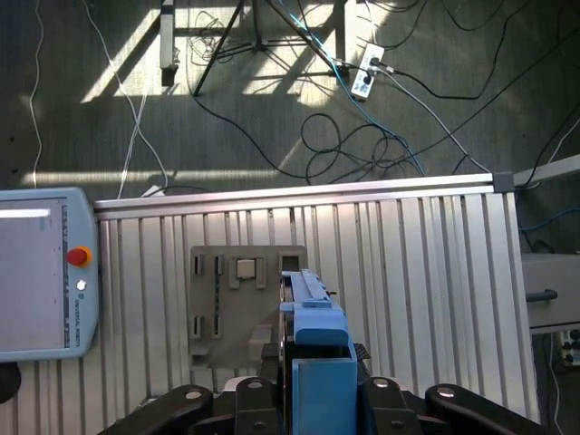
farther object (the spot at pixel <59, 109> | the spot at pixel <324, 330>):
The spot at pixel <59, 109>.
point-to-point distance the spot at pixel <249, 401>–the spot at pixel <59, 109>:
182 cm.
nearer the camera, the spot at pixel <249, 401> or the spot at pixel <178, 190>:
The spot at pixel <249, 401>.
